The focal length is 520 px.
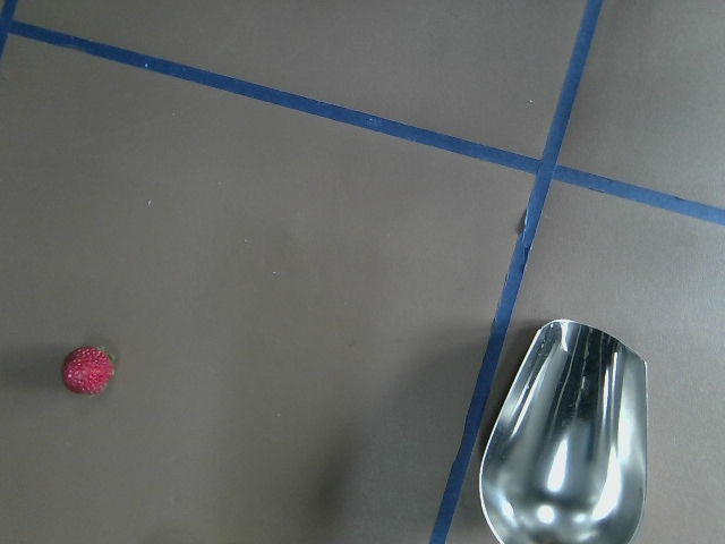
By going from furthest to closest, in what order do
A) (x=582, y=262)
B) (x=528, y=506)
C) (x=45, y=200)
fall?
1. (x=45, y=200)
2. (x=582, y=262)
3. (x=528, y=506)

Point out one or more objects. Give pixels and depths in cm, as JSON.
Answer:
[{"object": "metal scoop", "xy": [566, 443], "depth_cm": 32.8}]

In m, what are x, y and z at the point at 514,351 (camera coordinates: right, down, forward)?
(0.100, 0.054, 0.349)

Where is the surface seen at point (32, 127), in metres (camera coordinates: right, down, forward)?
(-0.236, -0.102, 0.372)

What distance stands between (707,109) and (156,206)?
0.38m

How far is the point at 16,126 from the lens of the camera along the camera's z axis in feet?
1.22

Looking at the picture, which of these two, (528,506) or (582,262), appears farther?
(582,262)

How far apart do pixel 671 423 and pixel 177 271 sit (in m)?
0.35

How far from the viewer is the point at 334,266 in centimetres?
35.7

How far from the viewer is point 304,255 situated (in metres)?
0.36

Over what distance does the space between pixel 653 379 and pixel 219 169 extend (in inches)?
12.74

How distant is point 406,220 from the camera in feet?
1.16

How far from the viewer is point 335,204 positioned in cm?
35.8

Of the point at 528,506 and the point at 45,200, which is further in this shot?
the point at 45,200

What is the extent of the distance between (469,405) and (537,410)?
4.3 cm

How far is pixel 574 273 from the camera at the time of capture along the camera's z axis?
34.7 centimetres

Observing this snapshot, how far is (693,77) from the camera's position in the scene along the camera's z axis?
0.34 metres

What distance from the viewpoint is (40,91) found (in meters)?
0.37
